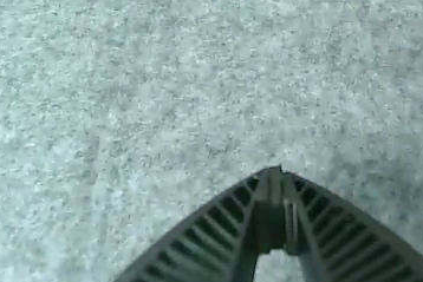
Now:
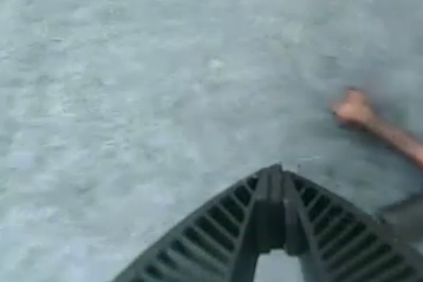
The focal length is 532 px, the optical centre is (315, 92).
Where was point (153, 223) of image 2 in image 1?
hidden
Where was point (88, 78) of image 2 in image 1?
[223, 20]
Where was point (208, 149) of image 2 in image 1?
[373, 102]
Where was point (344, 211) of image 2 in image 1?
on the gripper
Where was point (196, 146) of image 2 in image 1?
[357, 99]
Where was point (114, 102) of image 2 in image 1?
[254, 46]
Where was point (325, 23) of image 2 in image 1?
out of view
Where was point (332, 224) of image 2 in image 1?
on the gripper
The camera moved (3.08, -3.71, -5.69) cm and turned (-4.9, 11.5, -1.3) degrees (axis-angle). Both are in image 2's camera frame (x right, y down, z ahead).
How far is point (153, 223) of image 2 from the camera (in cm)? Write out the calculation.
Match in image 1: hidden, so can't triangulate
Estimated depth ≈ 22.4 cm
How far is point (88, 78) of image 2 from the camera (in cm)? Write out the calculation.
Match in image 1: (223, 20)
Lens distortion: small
Without the rotation = (223, 20) rotated by (4.9, -11.5, 1.3) degrees = (107, -36)
Shift in y = -36 - 78 = -114 px
Pixels from centre = -36 - 92 = -128 px
Depth = (focal length · move down - pixels from centre · move ahead) / shift = (532 · (-3.71) - (-128) · (-5.69)) / (-114) = (-1973.72 - 728.32) / (-114) = -2702.04 / (-114) = 23.7 cm
